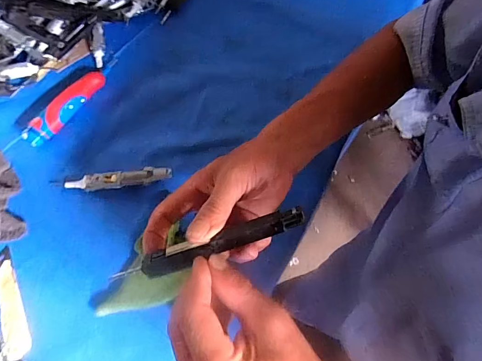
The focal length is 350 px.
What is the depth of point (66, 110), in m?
0.456
